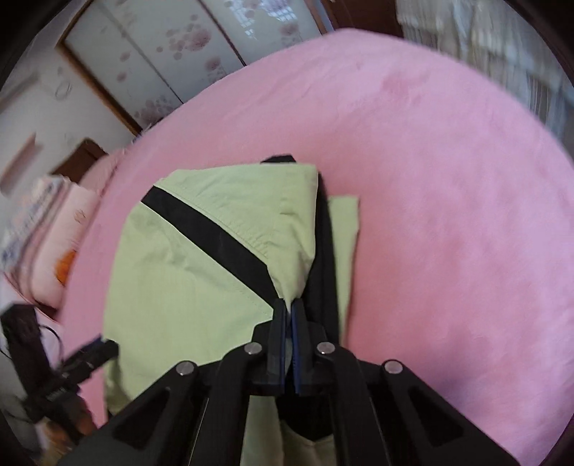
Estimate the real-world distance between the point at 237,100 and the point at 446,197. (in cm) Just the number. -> 59.5
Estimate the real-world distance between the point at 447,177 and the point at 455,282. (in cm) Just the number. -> 9.4
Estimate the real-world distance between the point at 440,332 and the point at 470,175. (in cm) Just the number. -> 13.6
